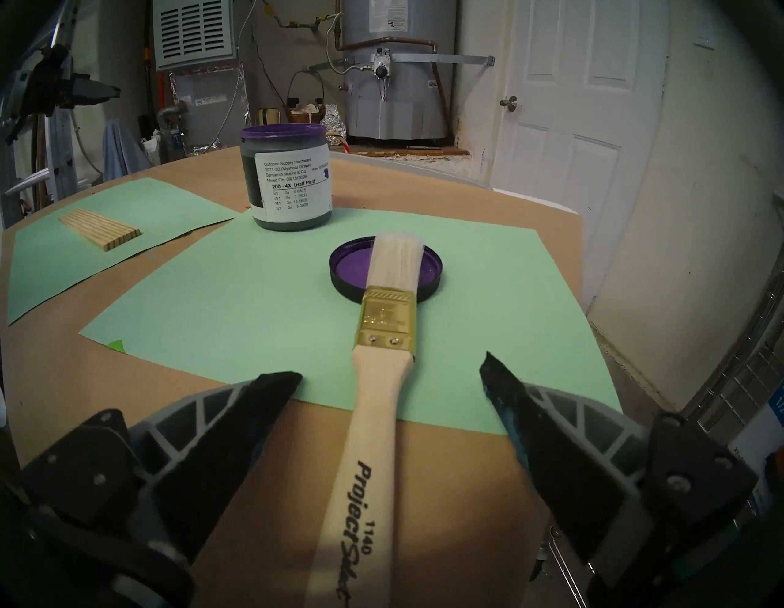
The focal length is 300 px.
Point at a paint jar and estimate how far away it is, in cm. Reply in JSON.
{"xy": [284, 157], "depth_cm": 21.3}
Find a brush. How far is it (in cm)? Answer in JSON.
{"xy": [352, 562], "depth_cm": 6.7}
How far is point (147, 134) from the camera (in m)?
1.347
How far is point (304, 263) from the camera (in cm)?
20.6
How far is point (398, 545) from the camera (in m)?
0.078
